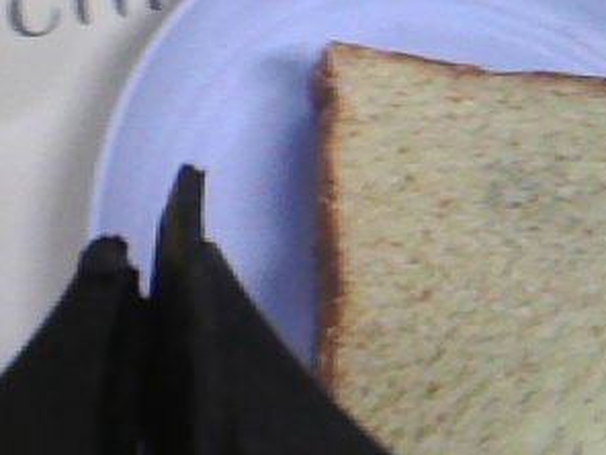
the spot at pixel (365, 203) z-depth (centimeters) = 23
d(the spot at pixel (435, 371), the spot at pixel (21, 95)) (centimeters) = 12
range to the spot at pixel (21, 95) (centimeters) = 25
